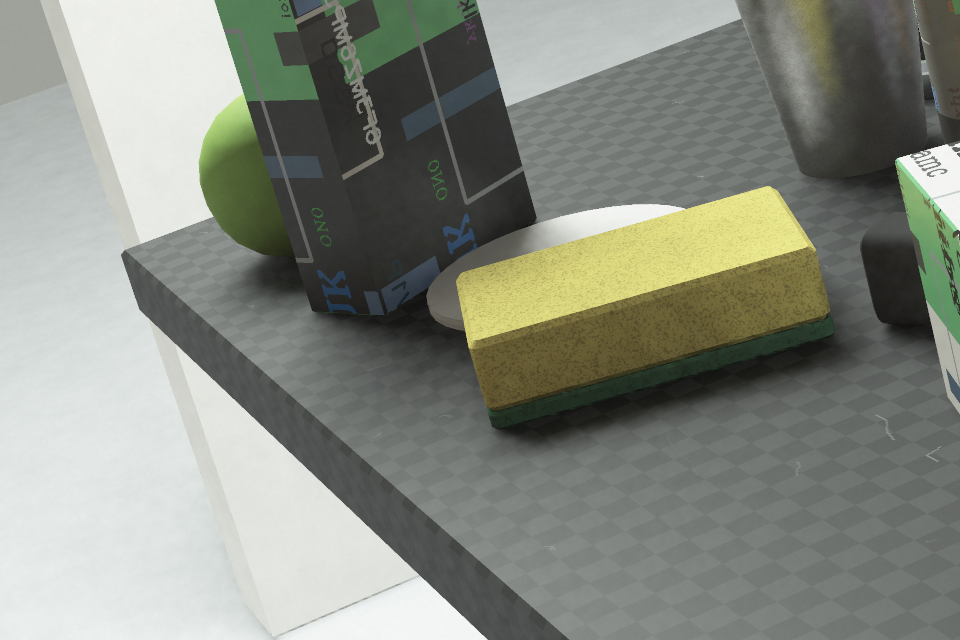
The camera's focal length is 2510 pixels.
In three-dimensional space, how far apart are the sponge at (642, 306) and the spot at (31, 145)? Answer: 413.7 cm.
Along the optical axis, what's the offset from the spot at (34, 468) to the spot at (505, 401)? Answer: -236.6 cm.
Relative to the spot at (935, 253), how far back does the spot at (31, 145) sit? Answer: 412.9 cm.
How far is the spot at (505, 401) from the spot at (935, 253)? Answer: 16.5 cm.
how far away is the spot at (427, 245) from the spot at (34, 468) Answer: 229.4 cm.
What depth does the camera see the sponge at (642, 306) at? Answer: 76.7 cm.
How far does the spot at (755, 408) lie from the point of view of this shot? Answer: 74.1 cm.
